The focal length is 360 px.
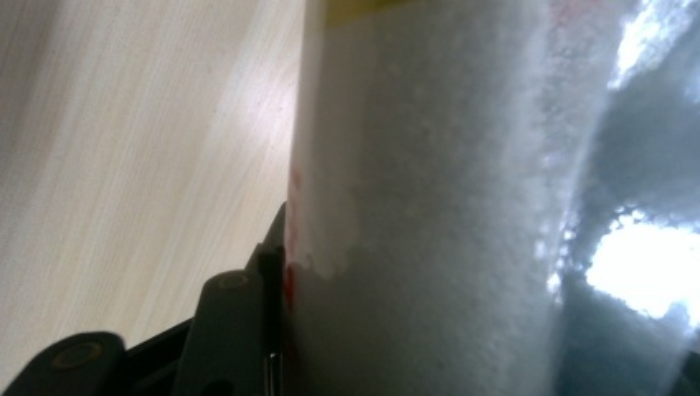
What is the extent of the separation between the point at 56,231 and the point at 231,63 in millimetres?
129

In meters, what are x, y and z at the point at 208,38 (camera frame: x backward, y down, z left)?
(-0.196, -0.088, 0.077)

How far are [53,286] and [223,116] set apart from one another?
0.129 metres

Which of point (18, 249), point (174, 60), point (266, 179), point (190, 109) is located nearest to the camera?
point (18, 249)

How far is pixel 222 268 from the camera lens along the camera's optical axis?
310 millimetres

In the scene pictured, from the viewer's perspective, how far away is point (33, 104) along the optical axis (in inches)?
5.42

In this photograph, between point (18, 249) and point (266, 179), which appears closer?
point (18, 249)

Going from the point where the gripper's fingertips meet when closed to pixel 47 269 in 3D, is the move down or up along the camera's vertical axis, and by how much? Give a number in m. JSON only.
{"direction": "down", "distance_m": 0.028}

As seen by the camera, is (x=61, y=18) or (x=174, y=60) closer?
(x=61, y=18)

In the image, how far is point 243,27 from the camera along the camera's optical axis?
0.216 m

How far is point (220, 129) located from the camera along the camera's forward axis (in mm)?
235

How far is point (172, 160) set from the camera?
0.210 metres

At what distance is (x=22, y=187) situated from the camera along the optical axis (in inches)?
5.76

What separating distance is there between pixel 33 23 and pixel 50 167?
57 mm

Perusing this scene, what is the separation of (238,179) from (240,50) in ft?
0.313

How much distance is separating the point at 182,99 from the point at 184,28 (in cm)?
3.7

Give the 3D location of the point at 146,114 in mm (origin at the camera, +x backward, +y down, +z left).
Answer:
(-182, -43, 104)

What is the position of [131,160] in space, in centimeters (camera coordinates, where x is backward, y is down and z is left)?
(-18.6, -1.9, 11.3)

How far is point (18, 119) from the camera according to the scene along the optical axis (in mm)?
136

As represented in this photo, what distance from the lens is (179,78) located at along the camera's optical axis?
7.48 inches

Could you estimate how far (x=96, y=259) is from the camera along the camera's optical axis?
0.631 feet

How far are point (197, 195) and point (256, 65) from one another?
9.6 centimetres

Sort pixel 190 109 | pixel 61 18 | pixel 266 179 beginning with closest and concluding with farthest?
pixel 61 18, pixel 190 109, pixel 266 179

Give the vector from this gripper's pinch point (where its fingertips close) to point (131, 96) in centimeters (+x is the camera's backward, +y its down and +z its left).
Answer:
(-5.9, -5.5, 11.3)

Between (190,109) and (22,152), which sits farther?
(190,109)

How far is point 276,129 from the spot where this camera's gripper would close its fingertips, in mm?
204
